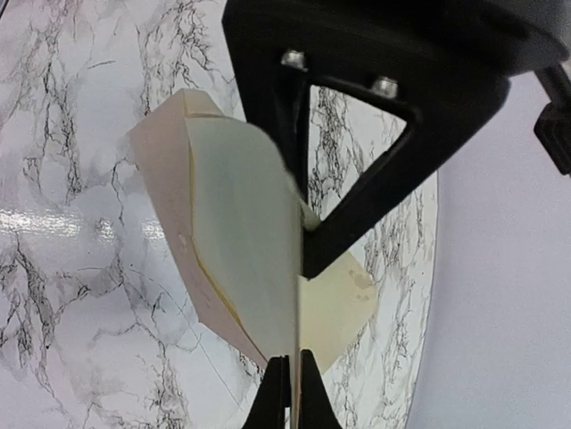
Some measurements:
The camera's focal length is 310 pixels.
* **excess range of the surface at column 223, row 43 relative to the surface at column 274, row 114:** 0.227 metres
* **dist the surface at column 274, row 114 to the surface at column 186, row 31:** 0.278 metres
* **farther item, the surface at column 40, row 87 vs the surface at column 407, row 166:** The surface at column 40, row 87
